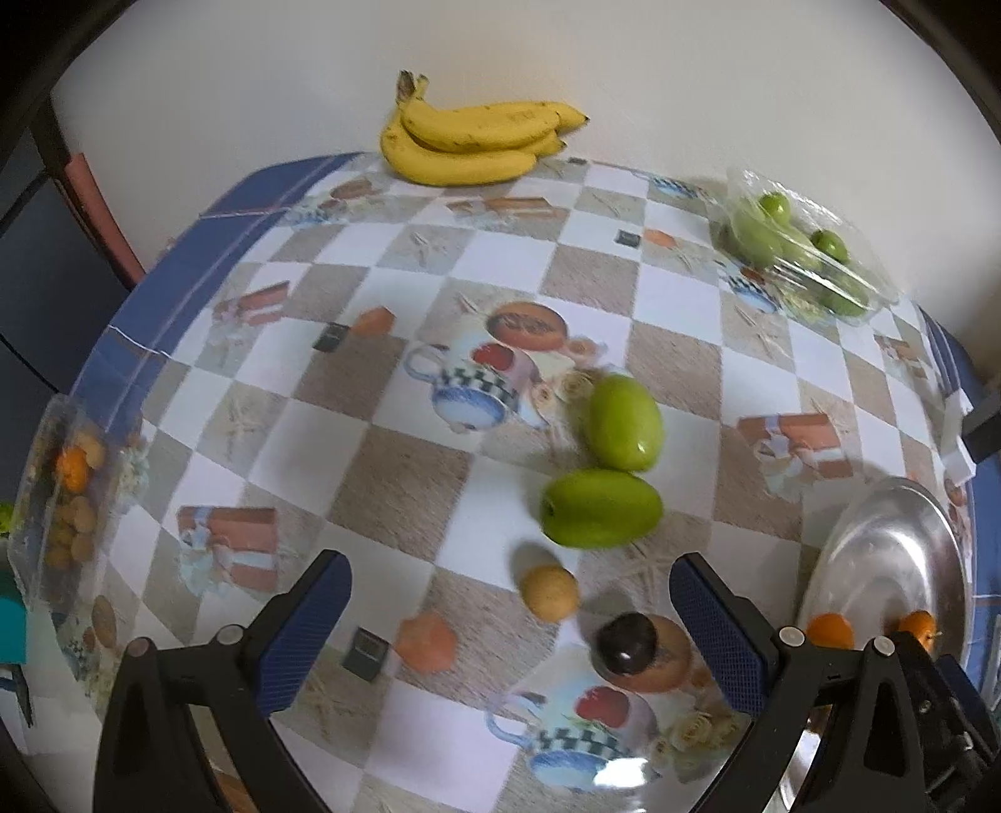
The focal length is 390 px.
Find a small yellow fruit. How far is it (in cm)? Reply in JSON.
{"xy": [550, 594], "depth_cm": 15.4}
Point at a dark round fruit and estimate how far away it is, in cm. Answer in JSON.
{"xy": [627, 641], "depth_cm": 14.3}
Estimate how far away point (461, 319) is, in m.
0.245
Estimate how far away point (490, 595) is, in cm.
17.4
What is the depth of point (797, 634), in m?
0.061
